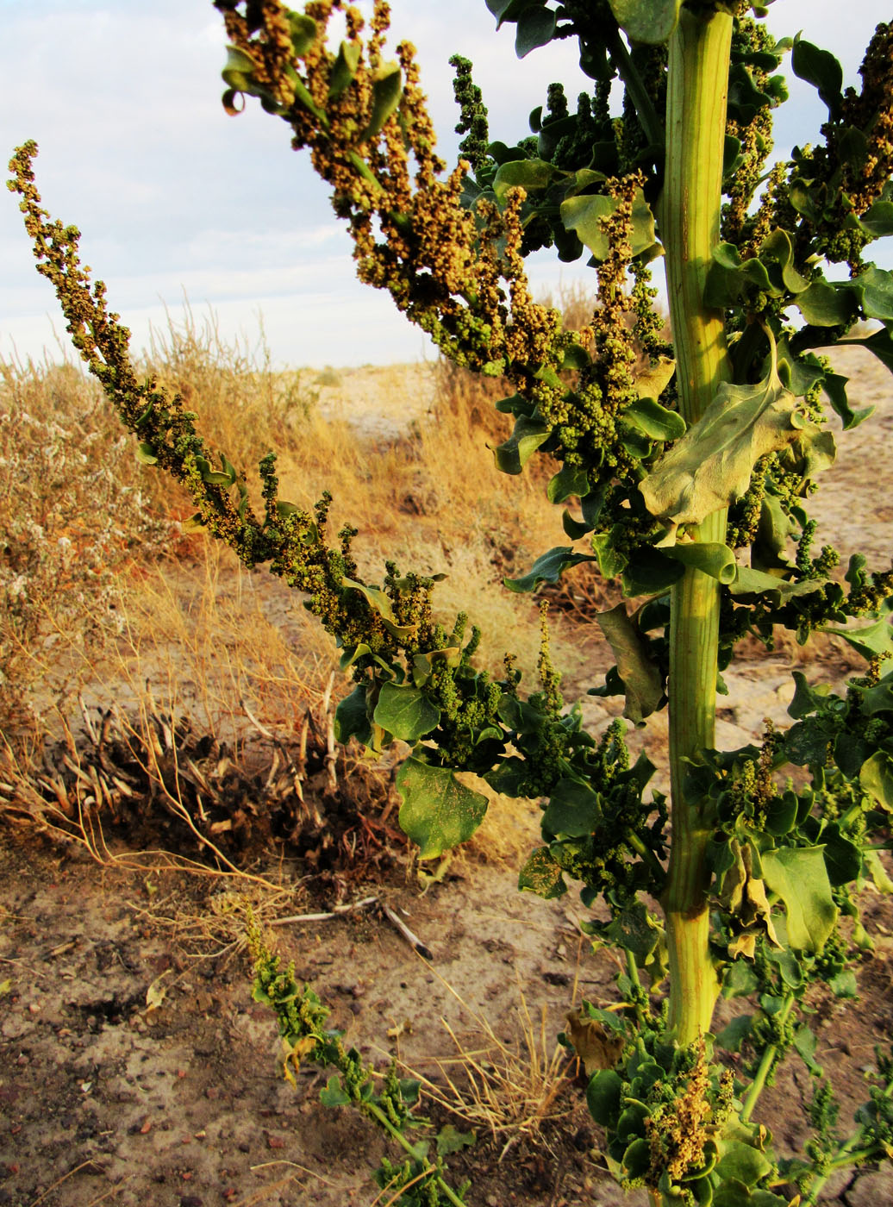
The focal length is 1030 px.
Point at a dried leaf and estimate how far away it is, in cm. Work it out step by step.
Location: (726, 450)
Endpoints: (653, 513), (790, 392)
Size in the image = √((790 − 653)² + (513 − 392)²) = 183 px
True size ≈ 6.4 cm
Distance from the camera = focal length × true size / size in the image = 1030 × 6.4 / 183 = 36.0 cm
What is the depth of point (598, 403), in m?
0.36
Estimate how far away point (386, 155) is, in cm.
32.3
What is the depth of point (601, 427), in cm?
36.3
